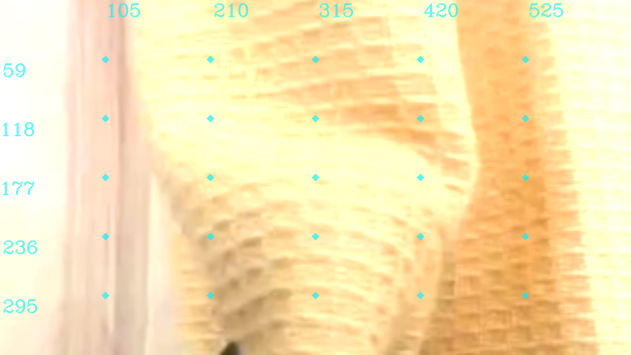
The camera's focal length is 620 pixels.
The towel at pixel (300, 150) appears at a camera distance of 9.6 cm.
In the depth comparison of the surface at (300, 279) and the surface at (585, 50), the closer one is the surface at (300, 279).
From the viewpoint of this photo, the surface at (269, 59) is 10.6 cm away.
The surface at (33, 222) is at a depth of 13.2 cm.
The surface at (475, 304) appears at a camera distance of 11.0 cm.
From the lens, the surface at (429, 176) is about 9.8 cm away.
